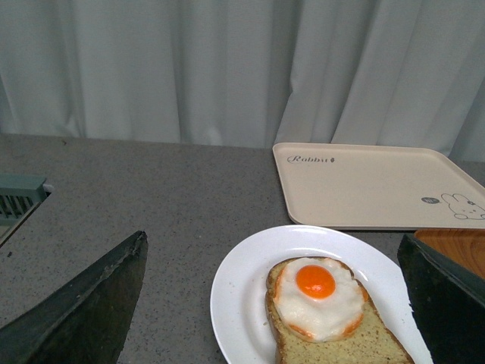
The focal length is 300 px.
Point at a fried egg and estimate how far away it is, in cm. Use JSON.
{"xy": [319, 299], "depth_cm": 29.3}
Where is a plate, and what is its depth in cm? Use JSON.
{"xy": [238, 315], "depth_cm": 30.0}
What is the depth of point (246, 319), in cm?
30.2
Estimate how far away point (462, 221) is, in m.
0.49
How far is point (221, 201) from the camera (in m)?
0.49
